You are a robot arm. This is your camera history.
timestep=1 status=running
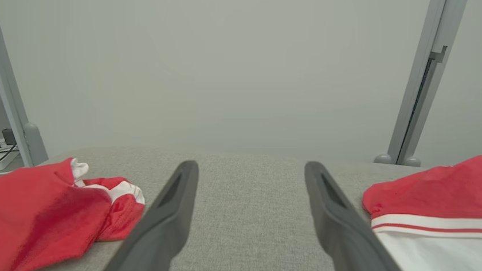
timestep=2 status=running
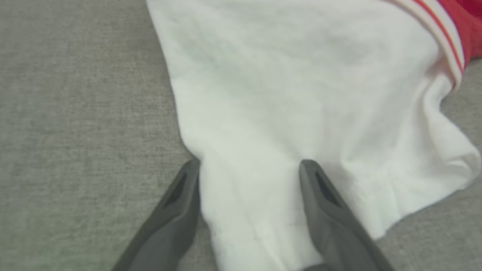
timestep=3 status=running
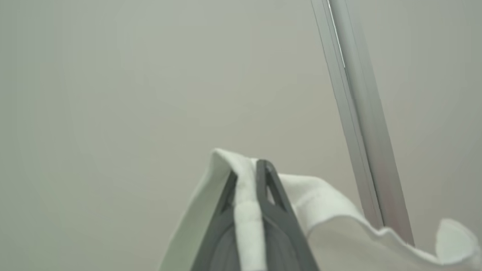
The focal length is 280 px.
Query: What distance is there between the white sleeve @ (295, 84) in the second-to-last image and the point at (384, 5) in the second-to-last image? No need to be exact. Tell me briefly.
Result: Around 45 mm.
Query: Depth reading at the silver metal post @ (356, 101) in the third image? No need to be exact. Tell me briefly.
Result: Around 422 mm.
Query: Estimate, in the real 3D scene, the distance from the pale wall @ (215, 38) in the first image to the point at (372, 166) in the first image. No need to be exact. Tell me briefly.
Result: Around 429 mm.
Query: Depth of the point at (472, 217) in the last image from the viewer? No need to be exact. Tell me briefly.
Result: Its depth is about 396 mm.
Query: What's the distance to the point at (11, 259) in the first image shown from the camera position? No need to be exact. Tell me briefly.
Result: About 202 mm from the camera.
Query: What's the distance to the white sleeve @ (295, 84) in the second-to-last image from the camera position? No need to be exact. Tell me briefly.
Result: I'd estimate 107 mm.
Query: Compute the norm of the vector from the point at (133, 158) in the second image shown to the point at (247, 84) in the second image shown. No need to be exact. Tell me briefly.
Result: Best guess: 50 mm.
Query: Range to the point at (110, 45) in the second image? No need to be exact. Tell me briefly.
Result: I'd estimate 136 mm.
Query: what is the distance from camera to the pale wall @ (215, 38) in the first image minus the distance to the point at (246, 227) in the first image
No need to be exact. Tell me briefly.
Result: Estimated 370 mm.
